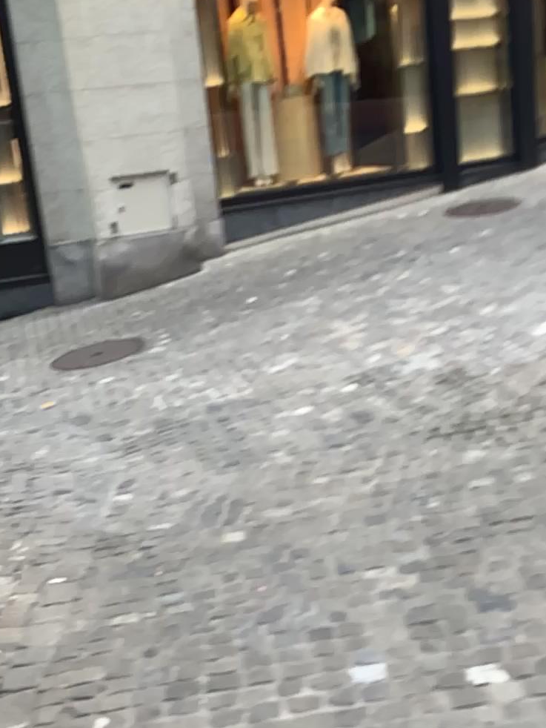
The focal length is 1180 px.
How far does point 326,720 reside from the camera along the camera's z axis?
2.96 metres

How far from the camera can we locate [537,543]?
12.4 ft

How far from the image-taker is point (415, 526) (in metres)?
4.12

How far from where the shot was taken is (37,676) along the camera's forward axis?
3548mm

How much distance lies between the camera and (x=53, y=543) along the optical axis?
185 inches

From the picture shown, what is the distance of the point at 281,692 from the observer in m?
3.15

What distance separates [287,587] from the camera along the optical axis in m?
3.84
